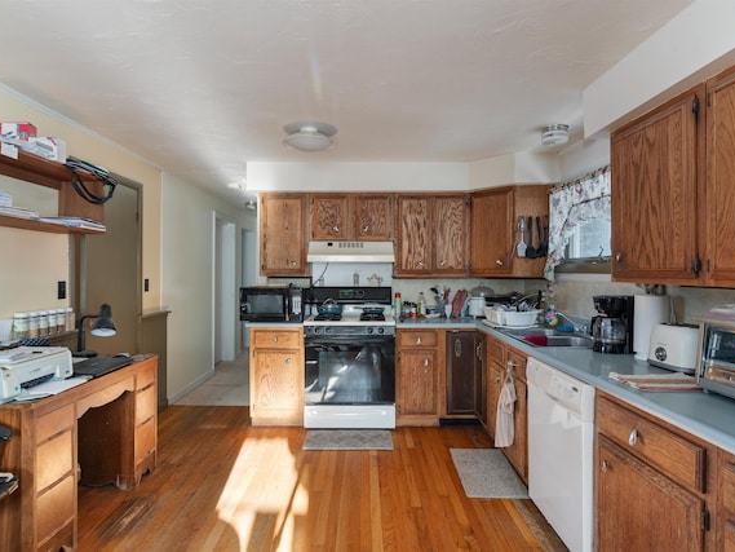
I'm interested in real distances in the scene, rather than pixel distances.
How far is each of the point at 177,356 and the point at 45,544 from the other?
2650 millimetres

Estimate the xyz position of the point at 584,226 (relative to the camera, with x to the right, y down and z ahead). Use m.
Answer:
(1.68, -0.38, 3.18)

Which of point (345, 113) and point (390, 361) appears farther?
point (390, 361)

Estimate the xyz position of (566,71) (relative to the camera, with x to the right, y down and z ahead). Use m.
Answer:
(1.01, -1.04, 2.08)

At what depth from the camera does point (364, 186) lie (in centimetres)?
380

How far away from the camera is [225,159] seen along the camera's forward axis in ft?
12.0

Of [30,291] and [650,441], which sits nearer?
[650,441]

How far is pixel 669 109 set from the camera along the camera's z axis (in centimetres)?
171

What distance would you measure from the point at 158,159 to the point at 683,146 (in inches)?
148

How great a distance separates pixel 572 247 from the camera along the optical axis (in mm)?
3330

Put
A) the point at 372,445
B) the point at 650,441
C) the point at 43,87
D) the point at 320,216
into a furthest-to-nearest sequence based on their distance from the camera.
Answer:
the point at 320,216 > the point at 372,445 > the point at 43,87 > the point at 650,441

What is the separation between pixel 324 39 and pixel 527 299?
299 cm

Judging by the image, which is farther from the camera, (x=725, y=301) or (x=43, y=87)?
(x=43, y=87)

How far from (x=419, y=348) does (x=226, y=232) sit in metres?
3.68

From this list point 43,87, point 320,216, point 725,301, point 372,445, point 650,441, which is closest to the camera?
point 650,441

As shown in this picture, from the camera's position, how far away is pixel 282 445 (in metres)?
3.13

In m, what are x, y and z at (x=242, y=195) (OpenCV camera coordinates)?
(-1.66, -1.06, 5.33)

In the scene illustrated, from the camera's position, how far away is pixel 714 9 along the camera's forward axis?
4.76 feet

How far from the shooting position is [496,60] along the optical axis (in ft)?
6.43

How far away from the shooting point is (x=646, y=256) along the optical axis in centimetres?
186

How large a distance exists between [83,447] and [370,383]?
2.02 m

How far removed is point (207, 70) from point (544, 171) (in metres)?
2.74

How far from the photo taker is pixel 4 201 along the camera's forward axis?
1910 millimetres
